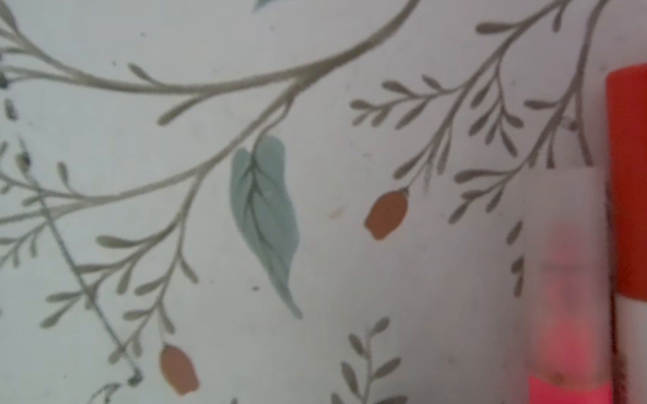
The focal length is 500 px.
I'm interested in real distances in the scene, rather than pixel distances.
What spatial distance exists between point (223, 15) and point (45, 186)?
4.7 centimetres

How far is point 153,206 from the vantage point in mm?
107

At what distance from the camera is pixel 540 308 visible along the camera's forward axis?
8.6cm

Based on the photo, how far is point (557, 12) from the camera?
8.7 centimetres

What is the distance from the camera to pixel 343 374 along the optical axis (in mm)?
101

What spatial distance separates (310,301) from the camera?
3.99 inches

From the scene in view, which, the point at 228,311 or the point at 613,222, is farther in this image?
the point at 228,311

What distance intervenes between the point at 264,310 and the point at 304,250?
14 millimetres

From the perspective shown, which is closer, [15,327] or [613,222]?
[613,222]

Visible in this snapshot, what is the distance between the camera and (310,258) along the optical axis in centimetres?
10.1

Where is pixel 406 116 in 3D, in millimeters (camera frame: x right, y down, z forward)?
(17, -16, 95)

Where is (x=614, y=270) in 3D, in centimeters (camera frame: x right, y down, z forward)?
(5.3, 1.2, 8.0)

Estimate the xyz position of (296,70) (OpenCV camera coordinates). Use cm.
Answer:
(-0.4, -2.4, 9.9)

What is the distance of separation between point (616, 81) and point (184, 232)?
0.281 feet

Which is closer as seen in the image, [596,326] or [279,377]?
[596,326]

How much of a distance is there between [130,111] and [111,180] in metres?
0.01

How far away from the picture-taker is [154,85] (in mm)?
106

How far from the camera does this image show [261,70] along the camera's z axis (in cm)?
10.1

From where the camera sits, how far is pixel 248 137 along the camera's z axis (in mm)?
102

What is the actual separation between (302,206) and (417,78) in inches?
1.28
